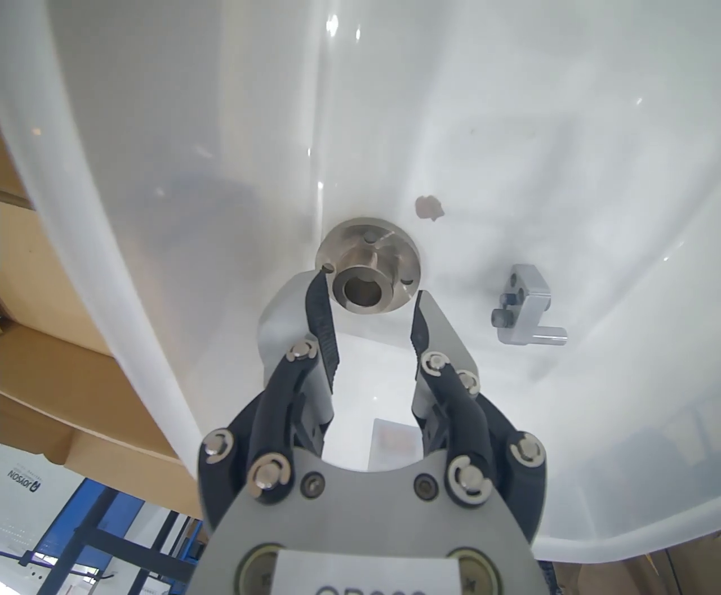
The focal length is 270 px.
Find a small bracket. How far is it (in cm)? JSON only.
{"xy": [524, 300], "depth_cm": 12.6}
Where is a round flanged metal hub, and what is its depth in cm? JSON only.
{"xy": [369, 259], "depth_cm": 12.6}
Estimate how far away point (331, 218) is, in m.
0.131
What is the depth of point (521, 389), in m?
0.193
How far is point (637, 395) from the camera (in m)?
0.153
